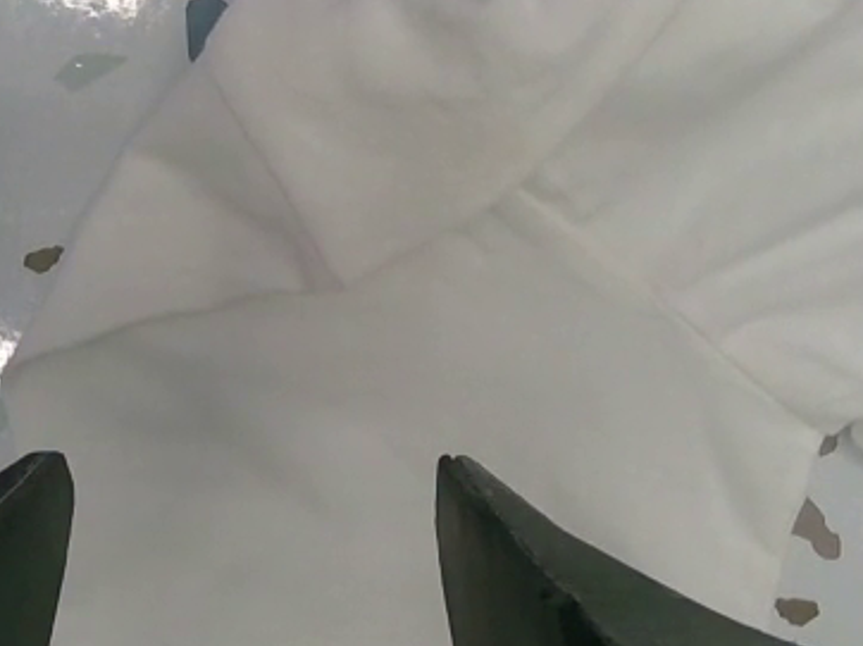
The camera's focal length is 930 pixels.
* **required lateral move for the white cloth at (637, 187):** right
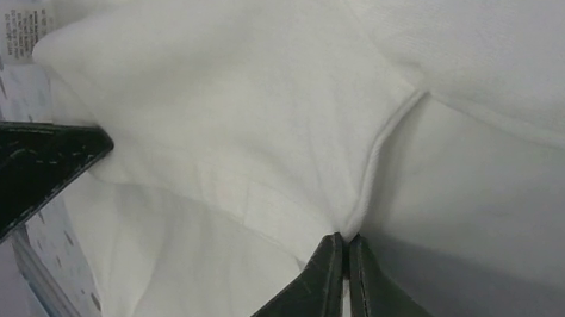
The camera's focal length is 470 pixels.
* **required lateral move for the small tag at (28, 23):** left
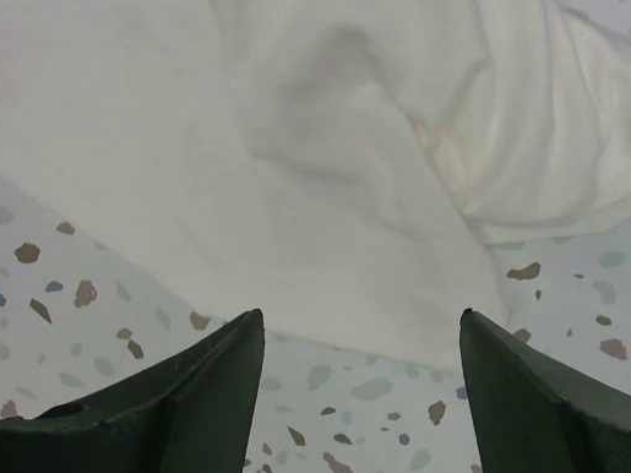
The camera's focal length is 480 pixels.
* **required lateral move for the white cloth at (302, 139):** left
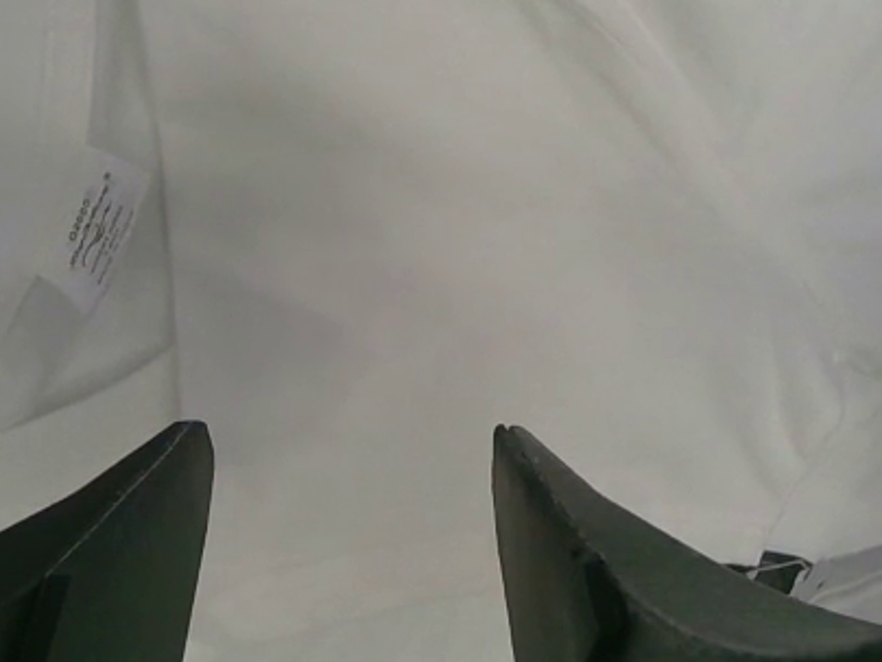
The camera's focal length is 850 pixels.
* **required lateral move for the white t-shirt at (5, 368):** left
